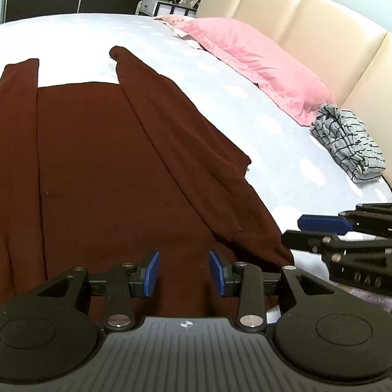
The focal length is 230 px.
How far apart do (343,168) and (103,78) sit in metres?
0.607

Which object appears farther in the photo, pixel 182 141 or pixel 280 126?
pixel 280 126

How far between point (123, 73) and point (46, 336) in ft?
1.592

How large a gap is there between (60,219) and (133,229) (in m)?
0.074

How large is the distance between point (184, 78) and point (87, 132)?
1.054 ft

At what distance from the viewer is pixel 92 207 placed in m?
0.206

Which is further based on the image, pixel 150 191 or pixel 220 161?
pixel 220 161

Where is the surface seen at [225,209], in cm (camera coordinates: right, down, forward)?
(3.4, 1.5, 25.6)

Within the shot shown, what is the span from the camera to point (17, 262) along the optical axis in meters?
0.141

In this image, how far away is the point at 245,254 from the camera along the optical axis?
22.9cm

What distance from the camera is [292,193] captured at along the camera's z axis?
1.126 ft

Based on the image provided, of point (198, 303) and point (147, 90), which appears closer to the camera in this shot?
point (198, 303)

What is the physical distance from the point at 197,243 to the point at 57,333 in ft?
0.598

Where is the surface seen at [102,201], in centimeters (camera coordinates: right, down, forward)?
(-9.4, 0.5, 21.4)

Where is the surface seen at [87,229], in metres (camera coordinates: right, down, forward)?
(-0.101, 0.031, 0.191)

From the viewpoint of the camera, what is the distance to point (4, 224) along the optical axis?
15.4 cm

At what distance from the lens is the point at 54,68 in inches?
14.43

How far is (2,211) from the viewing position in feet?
0.524

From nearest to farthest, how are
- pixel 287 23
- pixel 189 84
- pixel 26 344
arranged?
pixel 26 344 → pixel 189 84 → pixel 287 23

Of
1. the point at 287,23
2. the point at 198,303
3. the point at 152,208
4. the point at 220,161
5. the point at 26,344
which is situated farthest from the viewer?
the point at 287,23

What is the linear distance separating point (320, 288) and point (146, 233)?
6.58 inches

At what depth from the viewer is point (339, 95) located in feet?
2.455

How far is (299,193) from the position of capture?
0.350 meters
